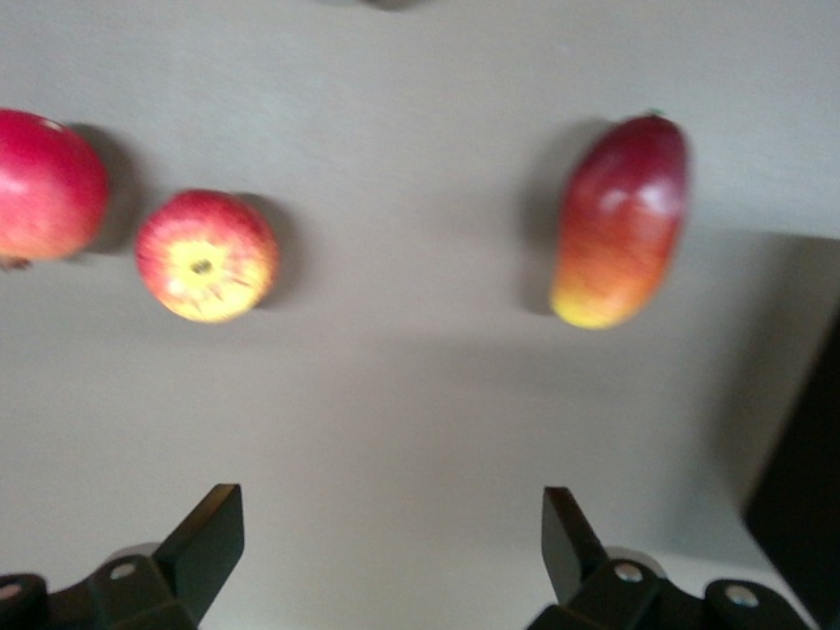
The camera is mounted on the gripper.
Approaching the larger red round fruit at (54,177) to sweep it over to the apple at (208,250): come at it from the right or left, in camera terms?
left

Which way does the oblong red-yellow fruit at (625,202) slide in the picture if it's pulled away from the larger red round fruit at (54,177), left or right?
right

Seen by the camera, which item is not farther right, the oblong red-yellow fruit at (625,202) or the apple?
the apple

